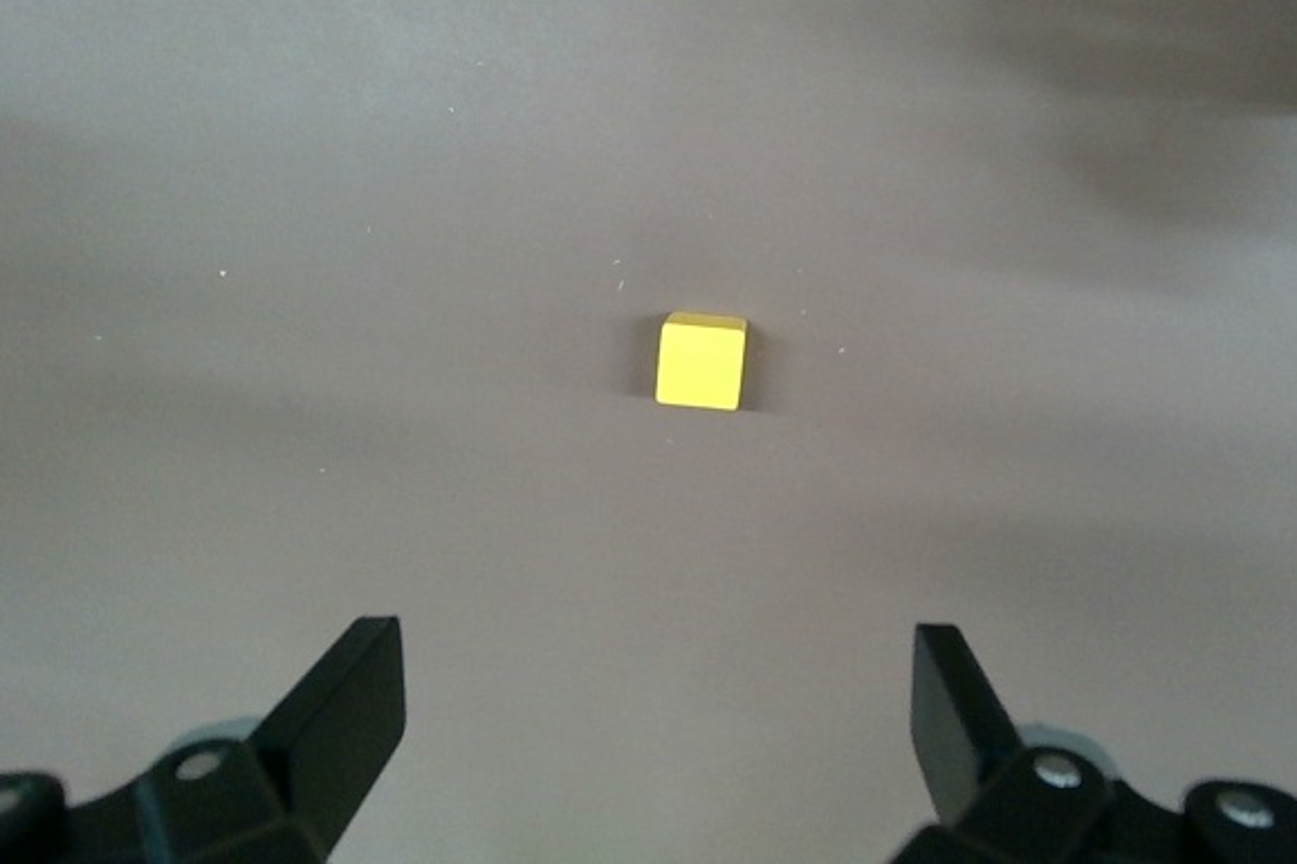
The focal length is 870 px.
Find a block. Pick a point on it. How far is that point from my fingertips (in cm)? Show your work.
Where the fingertips would meet: pixel (666, 645), depth ≈ 16.4 cm
Block: pixel (701, 362), depth ≈ 52.3 cm
Ahead = object depth - fingertip depth = 52.3 - 16.4 = 35.9 cm
Right of the fingertips ≈ -0.3 cm
Down from the fingertips ≈ -4.0 cm
Straight-line distance = √(ahead² + right² + down²) = √(35.9² + (-0.3)² + (-4.0)²) = 36.1 cm
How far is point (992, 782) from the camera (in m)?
0.11
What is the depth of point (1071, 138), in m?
0.54
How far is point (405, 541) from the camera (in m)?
0.61
